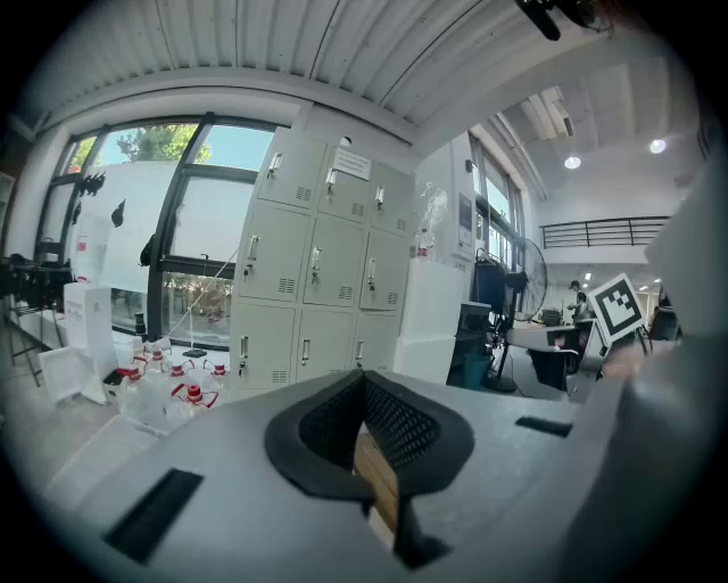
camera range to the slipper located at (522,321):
Not in frame
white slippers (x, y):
White slippers not visible
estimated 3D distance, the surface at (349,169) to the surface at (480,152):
4082 mm
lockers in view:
Yes
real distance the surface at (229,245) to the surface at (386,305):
1324 mm
